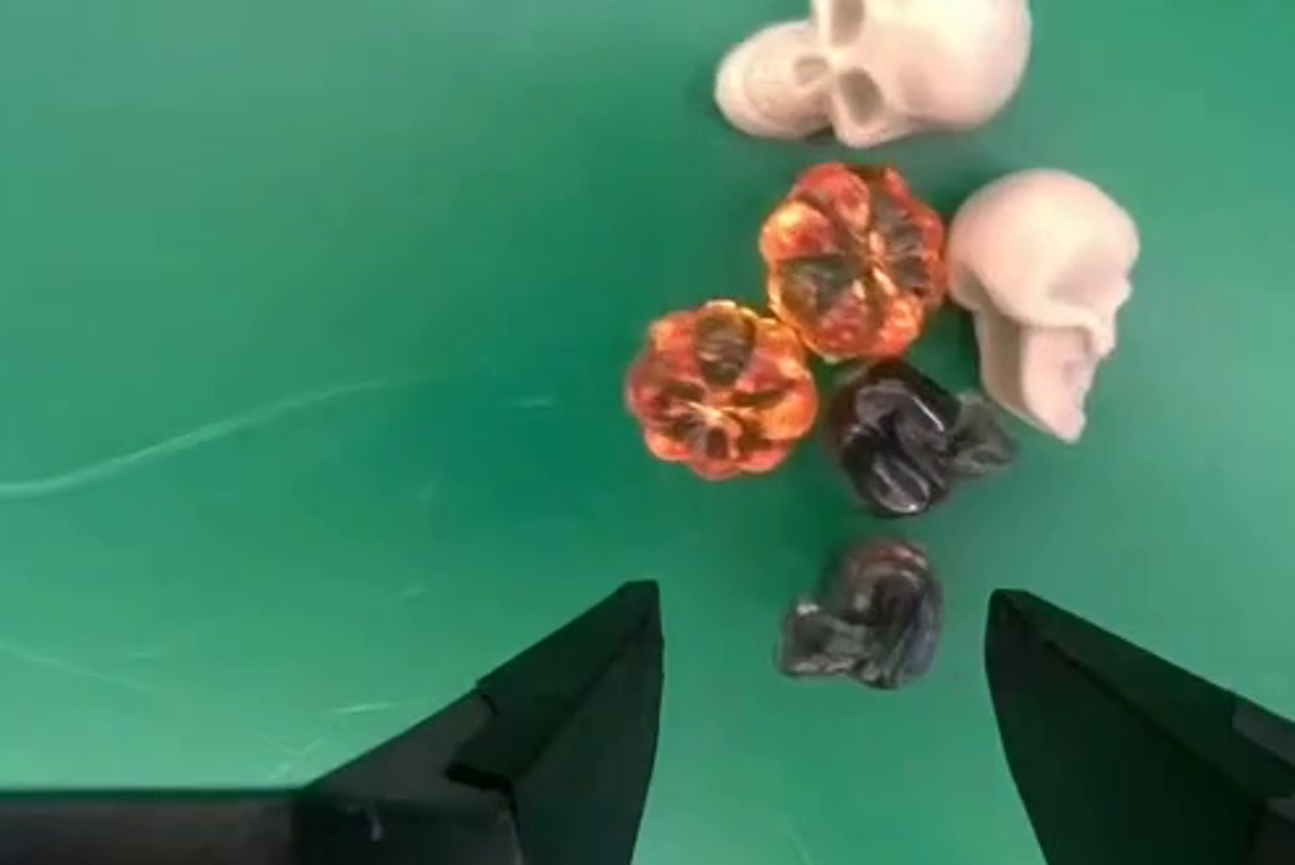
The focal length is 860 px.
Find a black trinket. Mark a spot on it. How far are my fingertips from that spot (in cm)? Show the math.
Where the fingertips would meet: pixel (833, 623), depth ≈ 10.9 cm
Black trinket: pixel (862, 613), depth ≈ 11.5 cm
Forward = object depth - fingertip depth = 11.5 - 10.9 = 0.6 cm
Right of the fingertips ≈ 0.4 cm
Down from the fingertips ≈ 0.0 cm
Straight-line distance = sqrt(forward^2 + right^2 + down^2) = sqrt(0.6^2 + 0.4^2 + 0.0^2) = 0.7 cm
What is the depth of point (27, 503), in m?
0.111
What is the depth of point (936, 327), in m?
0.108
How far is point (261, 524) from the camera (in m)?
0.114
